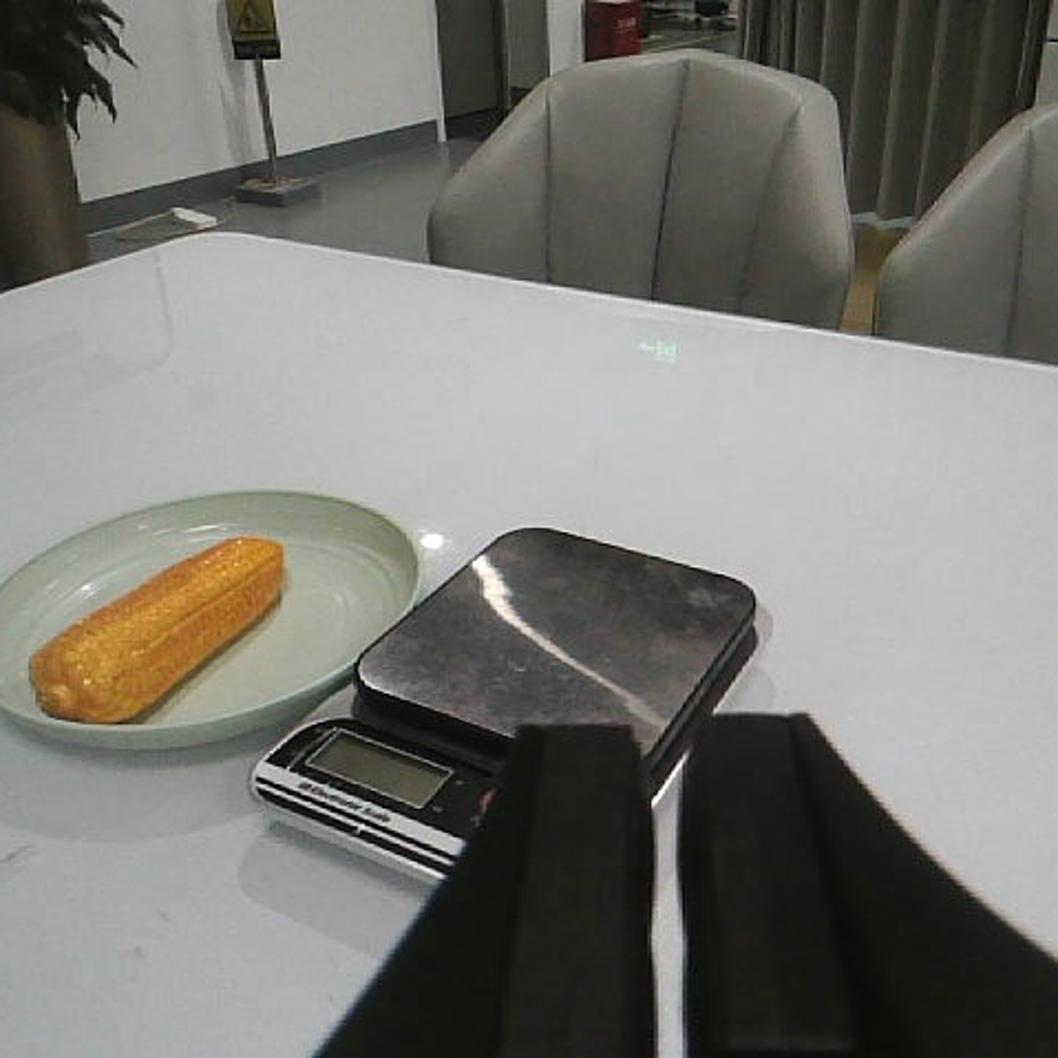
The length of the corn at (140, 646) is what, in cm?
About 12.5cm.

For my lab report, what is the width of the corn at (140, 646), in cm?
About 4.4cm.

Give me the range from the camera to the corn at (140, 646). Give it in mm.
About 454mm.

